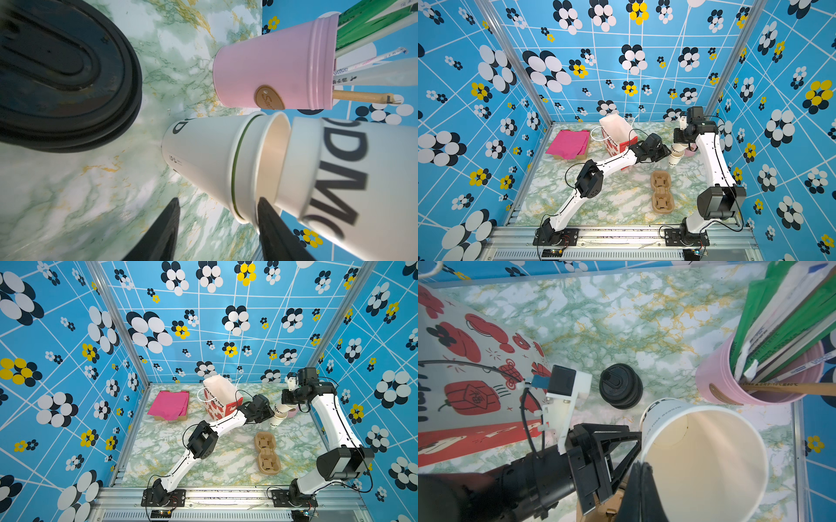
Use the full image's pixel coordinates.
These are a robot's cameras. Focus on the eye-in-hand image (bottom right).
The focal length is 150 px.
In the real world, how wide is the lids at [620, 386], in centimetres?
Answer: around 8.7 cm
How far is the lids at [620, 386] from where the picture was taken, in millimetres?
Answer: around 305 mm
